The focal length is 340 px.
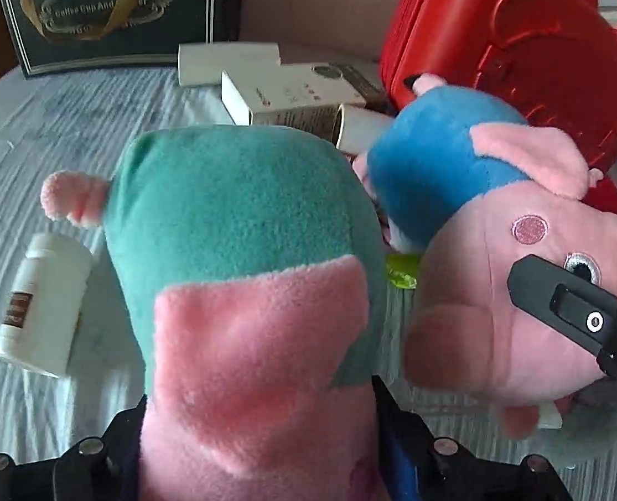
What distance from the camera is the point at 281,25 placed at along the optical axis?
0.389 meters

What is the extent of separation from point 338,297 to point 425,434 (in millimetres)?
48

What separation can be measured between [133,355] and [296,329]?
0.139 metres

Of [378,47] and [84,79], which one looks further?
[378,47]

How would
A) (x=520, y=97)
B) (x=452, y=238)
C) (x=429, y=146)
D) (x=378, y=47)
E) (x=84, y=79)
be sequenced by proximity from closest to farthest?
(x=452, y=238), (x=429, y=146), (x=520, y=97), (x=84, y=79), (x=378, y=47)

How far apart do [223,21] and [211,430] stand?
1.214 ft

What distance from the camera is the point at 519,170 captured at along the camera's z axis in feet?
0.418

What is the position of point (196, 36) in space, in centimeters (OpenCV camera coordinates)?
(-10.8, -23.3, 29.5)

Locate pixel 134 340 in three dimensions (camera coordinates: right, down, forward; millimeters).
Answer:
(-101, 51, 174)

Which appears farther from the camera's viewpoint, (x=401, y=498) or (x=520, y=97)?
(x=520, y=97)

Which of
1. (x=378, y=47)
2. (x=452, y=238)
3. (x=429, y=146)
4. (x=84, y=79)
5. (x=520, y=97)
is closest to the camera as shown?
(x=452, y=238)

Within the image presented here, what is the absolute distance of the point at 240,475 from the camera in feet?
0.211

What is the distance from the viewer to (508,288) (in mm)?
108

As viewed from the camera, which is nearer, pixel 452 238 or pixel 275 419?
pixel 275 419

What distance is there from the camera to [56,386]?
5.80 inches

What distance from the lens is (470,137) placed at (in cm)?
14.7

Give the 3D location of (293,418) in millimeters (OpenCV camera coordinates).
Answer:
(-3, 40, 73)

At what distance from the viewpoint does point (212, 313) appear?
0.080 m

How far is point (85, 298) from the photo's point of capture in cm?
17.8

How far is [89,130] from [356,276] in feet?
0.976

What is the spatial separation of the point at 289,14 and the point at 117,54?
0.223 m

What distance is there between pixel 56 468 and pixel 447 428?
0.215m

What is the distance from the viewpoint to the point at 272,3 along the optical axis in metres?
0.361
